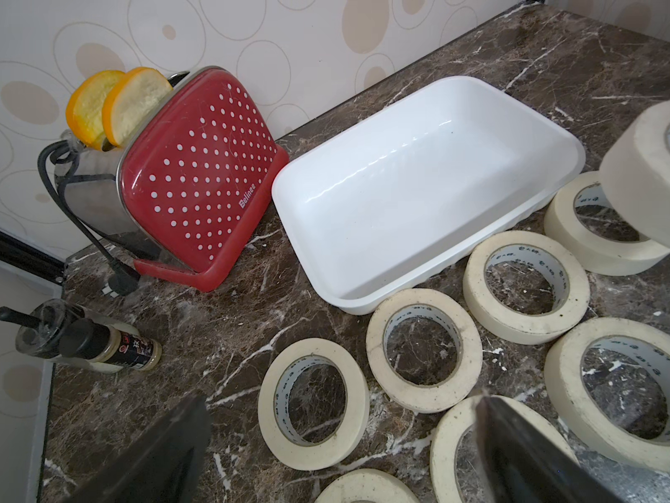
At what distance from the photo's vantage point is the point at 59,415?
397 mm

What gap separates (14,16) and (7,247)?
0.350 metres

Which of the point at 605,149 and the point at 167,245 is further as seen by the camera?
the point at 605,149

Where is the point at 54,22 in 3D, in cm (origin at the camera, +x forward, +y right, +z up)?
(38.9, -37.9, 29.0)

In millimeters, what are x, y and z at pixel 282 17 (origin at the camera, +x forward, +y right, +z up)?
(492, -90, 381)

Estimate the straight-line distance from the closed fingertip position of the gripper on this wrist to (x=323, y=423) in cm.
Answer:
24.9

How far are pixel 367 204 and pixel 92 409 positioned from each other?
466mm

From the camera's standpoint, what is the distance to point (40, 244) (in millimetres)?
555

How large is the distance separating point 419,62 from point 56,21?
0.607 m

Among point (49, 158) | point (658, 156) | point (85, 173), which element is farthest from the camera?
point (49, 158)

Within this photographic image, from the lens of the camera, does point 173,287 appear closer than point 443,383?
No

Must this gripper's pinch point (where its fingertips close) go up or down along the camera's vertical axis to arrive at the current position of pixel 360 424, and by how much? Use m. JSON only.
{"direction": "down", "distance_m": 0.104}

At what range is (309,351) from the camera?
0.315 metres

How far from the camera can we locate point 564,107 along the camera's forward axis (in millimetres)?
443

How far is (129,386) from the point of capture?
392 millimetres

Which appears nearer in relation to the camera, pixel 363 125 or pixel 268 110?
pixel 363 125

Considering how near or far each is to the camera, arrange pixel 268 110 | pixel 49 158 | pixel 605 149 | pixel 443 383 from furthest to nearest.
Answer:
1. pixel 268 110
2. pixel 605 149
3. pixel 49 158
4. pixel 443 383

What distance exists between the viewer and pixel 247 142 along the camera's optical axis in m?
0.425

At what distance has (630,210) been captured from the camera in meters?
0.201

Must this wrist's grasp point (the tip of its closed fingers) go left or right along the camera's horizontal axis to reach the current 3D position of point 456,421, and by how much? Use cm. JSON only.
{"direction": "right", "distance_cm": 10.8}

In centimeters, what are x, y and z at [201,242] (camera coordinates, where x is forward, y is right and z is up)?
(37.7, -17.6, 1.2)

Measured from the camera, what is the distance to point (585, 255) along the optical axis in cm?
30.4

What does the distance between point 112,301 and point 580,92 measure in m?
0.840

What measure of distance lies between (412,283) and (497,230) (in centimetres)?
10.6

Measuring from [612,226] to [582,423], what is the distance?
23.1cm

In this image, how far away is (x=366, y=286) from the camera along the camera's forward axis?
0.372 meters

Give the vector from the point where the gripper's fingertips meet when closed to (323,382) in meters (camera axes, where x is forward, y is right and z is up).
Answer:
(0.235, -0.015, -0.092)
